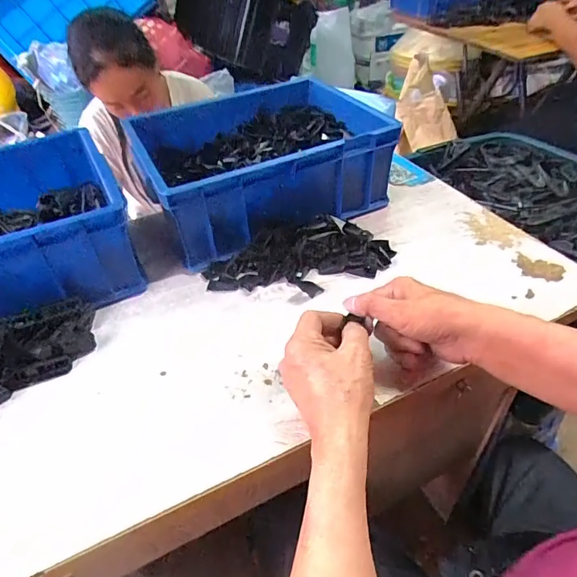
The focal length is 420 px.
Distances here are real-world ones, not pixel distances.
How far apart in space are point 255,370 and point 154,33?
173.1 cm

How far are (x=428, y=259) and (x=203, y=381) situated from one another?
12.97 inches

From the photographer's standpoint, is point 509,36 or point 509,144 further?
point 509,36

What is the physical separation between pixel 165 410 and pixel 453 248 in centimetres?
41.6

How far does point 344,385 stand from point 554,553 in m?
0.215

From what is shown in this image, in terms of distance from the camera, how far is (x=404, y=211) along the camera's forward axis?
645 mm

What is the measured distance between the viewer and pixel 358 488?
301 mm

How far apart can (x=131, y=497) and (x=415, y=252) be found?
0.438m

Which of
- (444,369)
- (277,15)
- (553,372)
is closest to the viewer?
(553,372)

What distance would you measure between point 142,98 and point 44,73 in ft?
2.603

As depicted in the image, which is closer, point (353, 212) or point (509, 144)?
point (353, 212)

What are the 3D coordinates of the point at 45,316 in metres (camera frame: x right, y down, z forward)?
(-0.276, 0.032, 0.483)

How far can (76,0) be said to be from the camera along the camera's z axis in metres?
1.738

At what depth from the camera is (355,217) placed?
636 mm

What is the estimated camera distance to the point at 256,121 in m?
0.725

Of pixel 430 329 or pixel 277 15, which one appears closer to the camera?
pixel 430 329

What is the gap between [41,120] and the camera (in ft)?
5.942

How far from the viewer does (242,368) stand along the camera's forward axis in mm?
451

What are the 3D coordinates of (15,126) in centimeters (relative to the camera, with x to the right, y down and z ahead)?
(-114.1, -67.7, 177.3)

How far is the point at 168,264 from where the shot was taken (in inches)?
24.46

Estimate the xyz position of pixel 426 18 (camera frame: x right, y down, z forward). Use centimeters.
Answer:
(51.9, -101.4, 159.6)

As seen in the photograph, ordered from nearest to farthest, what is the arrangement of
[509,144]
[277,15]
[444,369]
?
[444,369] < [509,144] < [277,15]

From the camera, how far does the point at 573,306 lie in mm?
477
